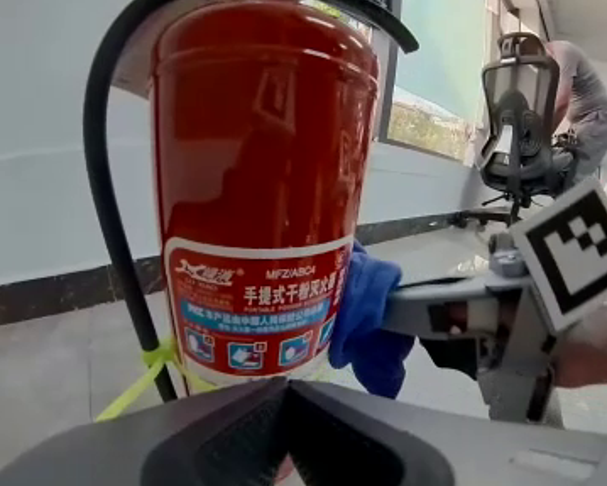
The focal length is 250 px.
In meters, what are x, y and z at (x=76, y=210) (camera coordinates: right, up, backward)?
(-0.444, 0.069, -0.394)

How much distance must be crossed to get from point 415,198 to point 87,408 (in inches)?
50.11

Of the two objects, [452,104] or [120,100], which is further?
[452,104]

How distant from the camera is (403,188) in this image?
1033 mm

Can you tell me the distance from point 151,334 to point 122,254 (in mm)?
63

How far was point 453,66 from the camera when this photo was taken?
1552 mm

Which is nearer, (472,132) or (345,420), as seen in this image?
(345,420)

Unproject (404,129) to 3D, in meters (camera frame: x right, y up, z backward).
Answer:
(0.610, 0.679, -1.422)

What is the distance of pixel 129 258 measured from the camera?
0.470ft

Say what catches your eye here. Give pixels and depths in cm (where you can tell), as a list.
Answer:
- black rubber hose (98,153): 11.7 cm
- yellow plastic tie (156,361)
- office chair (514,126)

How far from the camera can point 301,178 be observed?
104mm

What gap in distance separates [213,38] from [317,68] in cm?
4.2

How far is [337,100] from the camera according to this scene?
0.323 feet

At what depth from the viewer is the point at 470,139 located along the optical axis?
6.595ft

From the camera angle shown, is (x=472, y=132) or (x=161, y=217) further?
(x=472, y=132)

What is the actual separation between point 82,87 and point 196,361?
0.54m

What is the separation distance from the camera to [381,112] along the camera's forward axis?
124.0 centimetres

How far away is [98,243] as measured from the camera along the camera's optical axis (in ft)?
1.43
